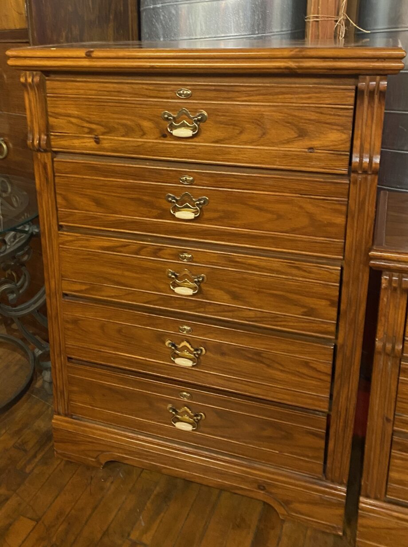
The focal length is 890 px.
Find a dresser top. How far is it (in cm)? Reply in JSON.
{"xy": [217, 56], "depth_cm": 201.5}
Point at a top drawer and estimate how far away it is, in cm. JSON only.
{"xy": [217, 131], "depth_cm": 210.6}
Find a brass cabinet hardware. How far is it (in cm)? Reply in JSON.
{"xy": [183, 123], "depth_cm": 212.6}
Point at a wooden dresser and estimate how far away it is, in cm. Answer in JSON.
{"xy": [208, 258], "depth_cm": 223.5}
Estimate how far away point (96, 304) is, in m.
2.43
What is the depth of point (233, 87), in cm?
206.0
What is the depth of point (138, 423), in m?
2.53
